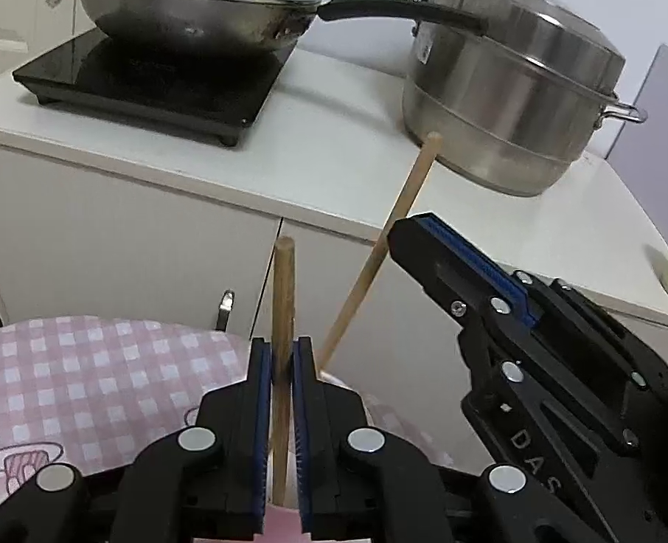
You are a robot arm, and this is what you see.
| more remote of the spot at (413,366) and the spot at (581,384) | the spot at (413,366) |
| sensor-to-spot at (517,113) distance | 0.465 meters |
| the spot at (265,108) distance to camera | 0.526 meters |
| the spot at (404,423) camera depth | 0.346 meters |
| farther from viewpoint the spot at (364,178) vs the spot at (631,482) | the spot at (364,178) |
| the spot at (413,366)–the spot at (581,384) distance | 0.422 meters |
